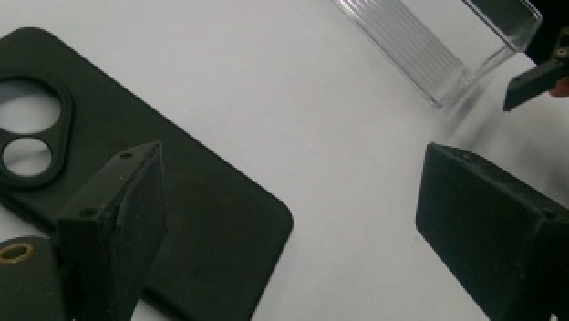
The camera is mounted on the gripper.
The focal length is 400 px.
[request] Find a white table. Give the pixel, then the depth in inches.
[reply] x=321, y=82, 11 inches
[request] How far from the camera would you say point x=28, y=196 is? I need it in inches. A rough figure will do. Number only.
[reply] 6
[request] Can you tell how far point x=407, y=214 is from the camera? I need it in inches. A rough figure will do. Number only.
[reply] 10
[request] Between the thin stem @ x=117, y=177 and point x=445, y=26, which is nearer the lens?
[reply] Not in frame
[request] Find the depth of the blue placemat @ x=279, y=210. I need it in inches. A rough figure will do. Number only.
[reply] No blue placemat in view
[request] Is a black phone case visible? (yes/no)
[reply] Yes
